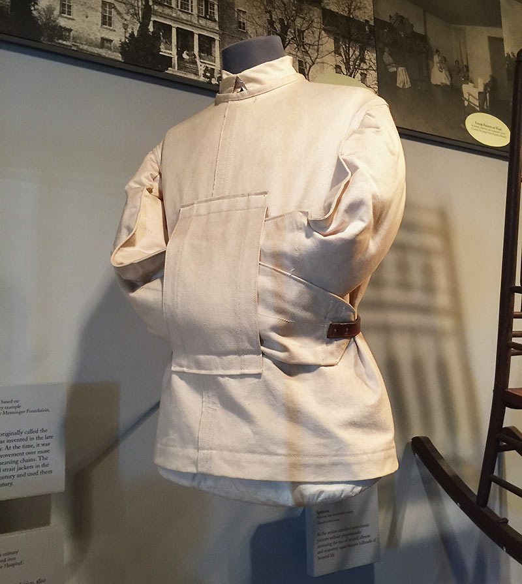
**What margin of depth does the white interpretive placard at <342, 534> have over point <281, 420>?**
Around 0.46 metres

**What's the z-distance of point <33, 261> from the camera?**
Around 1.59 metres

**If you stretched a string from the white interpretive placard at <342, 534> straight to point <281, 420>, how long would it be?**
Around 0.57 metres

**Camera-wise, point <487, 51> or point <303, 111>, which is closer?**
Point <303, 111>

**In three-dimensional space, how far apart are point <303, 111> and point <487, 51>?**
Around 1.15 metres

